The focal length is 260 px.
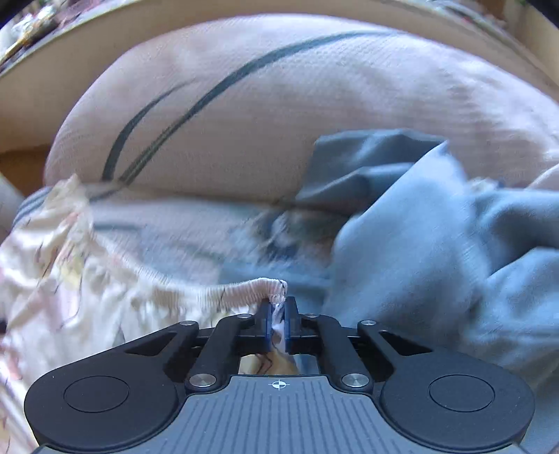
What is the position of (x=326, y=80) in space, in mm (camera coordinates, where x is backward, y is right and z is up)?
(-189, 38, 132)

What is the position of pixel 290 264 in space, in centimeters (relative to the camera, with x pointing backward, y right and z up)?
(-18.8, 0.7, -2.1)

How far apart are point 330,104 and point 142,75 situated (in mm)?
208

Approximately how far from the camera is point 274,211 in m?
0.21

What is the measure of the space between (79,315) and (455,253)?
0.765 ft

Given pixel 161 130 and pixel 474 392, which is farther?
pixel 161 130

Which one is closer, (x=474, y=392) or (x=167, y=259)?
(x=474, y=392)

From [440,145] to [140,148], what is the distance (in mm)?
250

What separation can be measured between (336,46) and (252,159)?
0.15 metres

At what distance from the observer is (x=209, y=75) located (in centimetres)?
20.0

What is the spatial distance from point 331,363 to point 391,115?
0.19 metres

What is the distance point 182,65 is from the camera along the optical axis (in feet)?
0.69

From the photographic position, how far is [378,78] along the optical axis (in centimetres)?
18.6

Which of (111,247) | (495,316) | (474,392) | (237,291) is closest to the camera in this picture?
(474,392)

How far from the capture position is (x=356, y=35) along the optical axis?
21.7 cm

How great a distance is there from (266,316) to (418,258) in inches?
2.68

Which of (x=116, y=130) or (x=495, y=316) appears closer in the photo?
(x=495, y=316)

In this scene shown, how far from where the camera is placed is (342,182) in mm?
176

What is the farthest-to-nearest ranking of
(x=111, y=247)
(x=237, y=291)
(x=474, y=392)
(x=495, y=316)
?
(x=111, y=247)
(x=237, y=291)
(x=495, y=316)
(x=474, y=392)

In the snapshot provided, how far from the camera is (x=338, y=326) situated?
83 mm

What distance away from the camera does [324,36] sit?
8.44 inches

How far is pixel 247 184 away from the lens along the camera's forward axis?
20.9 cm

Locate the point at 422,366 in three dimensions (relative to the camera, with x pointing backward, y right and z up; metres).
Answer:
(-0.056, 0.038, -0.035)
